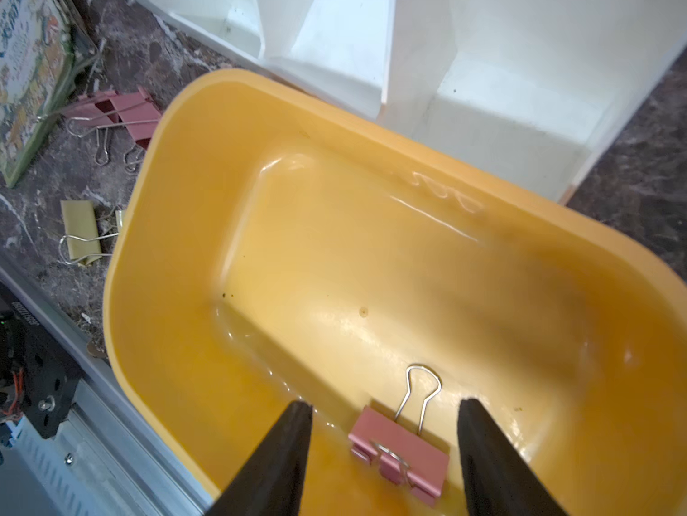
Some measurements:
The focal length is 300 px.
Your fingertips get to the large pink clip seen at (414,464) if you move the hand 17 mm to the right, 71 mm down and 28 mm forward.
